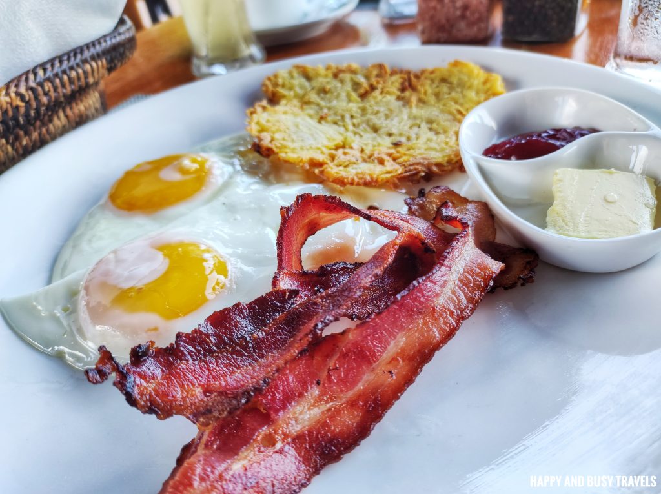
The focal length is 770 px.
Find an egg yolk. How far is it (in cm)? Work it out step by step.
Pixel: (153, 282)
Opposite edges: (86, 297), (226, 266)
Apparent size = √((226 - 86)² + (297 - 266)²) = 143 px
Physical size ≈ 4.6 cm
Depth = focal length × physical size / apparent size = 770 × 4.6 / 143 = 24.8 cm
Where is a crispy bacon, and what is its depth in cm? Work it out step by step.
Pixel: (271, 318)
Opposite edges: (133, 405), (430, 223)
Apparent size = √((430 - 133)² + (405 - 223)²) = 348 px
Physical size ≈ 9.7 cm
Depth = focal length × physical size / apparent size = 770 × 9.7 / 348 = 21.5 cm
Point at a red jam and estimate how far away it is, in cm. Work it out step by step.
Pixel: (534, 144)
Opposite edges: (483, 155), (598, 131)
Apparent size = √((598 - 483)² + (155 - 131)²) = 117 px
Physical size ≈ 4.1 cm
Depth = focal length × physical size / apparent size = 770 × 4.1 / 117 = 27.0 cm
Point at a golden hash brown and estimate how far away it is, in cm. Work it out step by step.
Pixel: (368, 120)
Opposite edges: (248, 126), (503, 90)
Apparent size = √((503 - 248)² + (126 - 90)²) = 258 px
Physical size ≈ 10.5 cm
Depth = focal length × physical size / apparent size = 770 × 10.5 / 258 = 31.3 cm
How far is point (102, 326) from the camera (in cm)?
23.9
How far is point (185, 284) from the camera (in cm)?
24.5
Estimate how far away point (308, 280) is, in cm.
23.0
